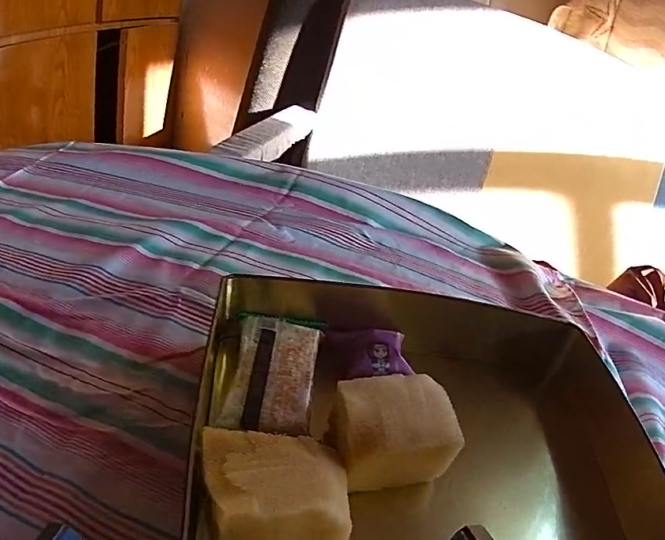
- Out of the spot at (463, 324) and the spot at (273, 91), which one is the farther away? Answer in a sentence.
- When the spot at (463, 324) and the spot at (273, 91) are compared by camera distance, the farther is the spot at (273, 91).
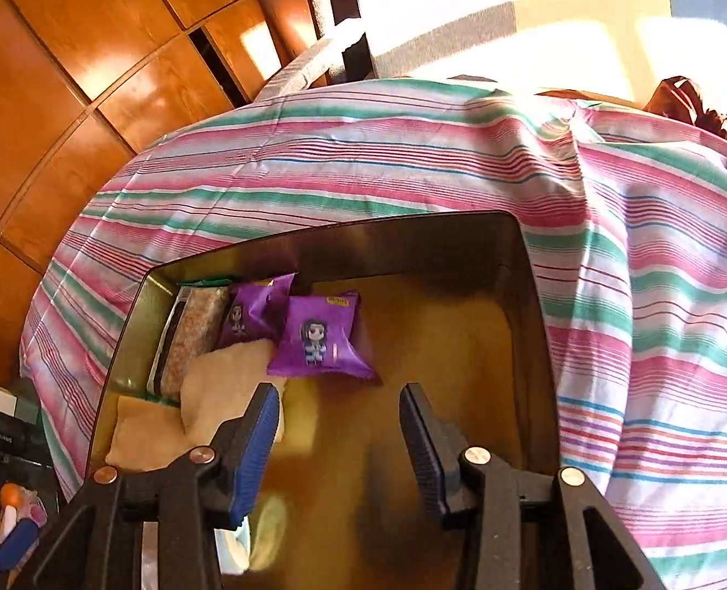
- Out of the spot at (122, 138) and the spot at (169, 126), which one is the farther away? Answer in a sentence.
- When the spot at (122, 138) and the spot at (169, 126) are compared by camera distance, the farther is the spot at (169, 126).
